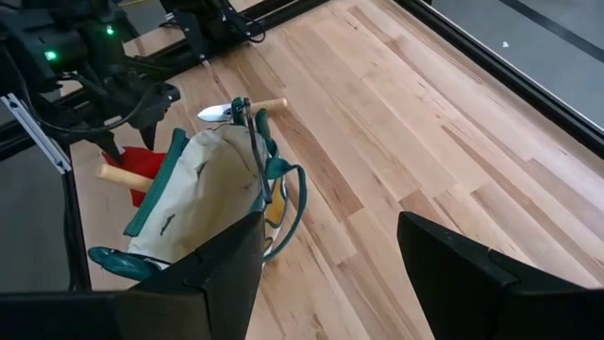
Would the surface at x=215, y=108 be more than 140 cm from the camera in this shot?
No.
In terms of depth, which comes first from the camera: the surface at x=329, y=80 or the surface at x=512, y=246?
surface at x=512, y=246
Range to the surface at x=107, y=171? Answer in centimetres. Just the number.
31.6
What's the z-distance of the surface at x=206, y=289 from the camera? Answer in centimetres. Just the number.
5.8
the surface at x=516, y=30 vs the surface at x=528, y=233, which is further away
surface at x=516, y=30
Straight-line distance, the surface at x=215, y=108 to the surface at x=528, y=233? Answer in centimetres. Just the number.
53.7
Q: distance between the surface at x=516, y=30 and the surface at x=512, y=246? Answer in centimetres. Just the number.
192.8
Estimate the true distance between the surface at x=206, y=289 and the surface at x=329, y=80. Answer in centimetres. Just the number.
55.1
